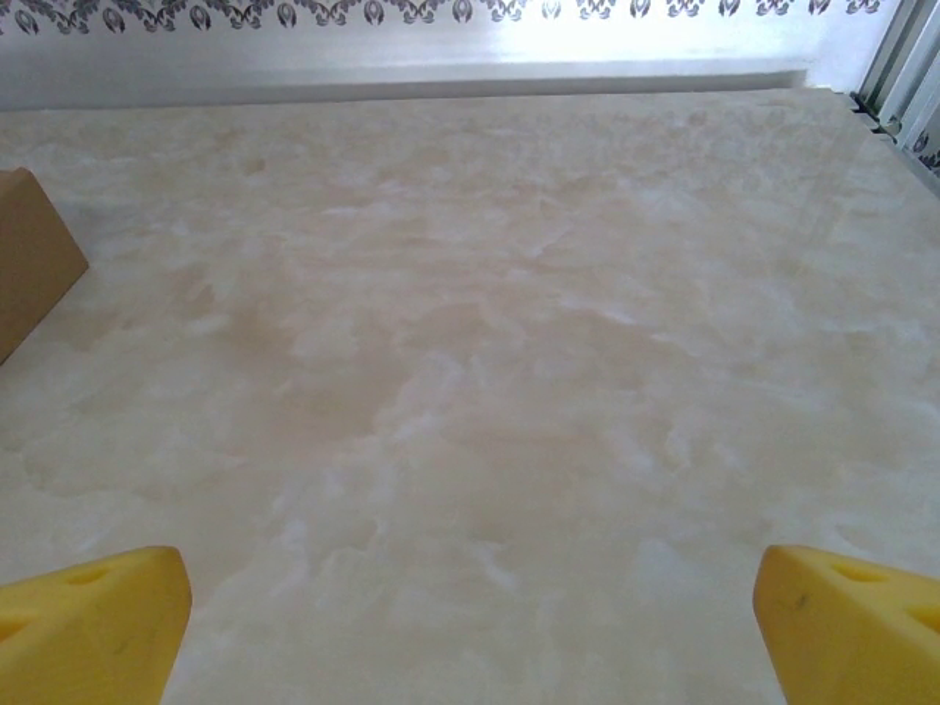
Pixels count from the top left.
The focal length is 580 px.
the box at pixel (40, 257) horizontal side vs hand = left
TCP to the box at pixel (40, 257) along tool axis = 17.6 cm
